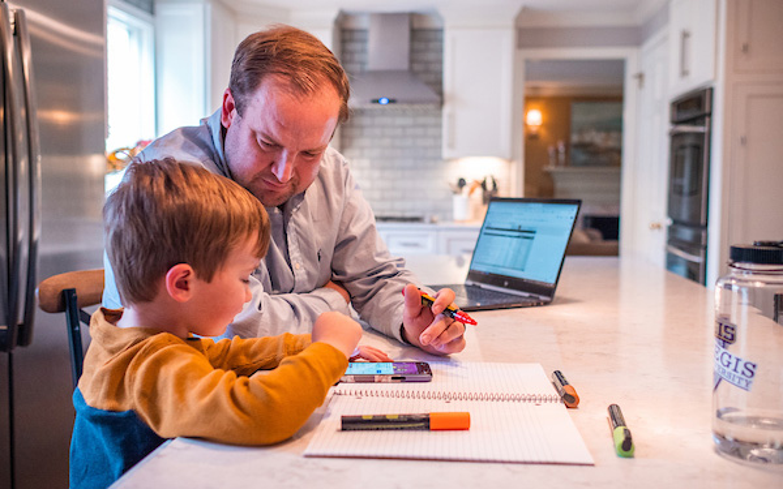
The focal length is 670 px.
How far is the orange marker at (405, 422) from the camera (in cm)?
80.2
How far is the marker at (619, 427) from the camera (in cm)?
75.0
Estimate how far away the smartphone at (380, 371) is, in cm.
101.3
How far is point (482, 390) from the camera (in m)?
0.846
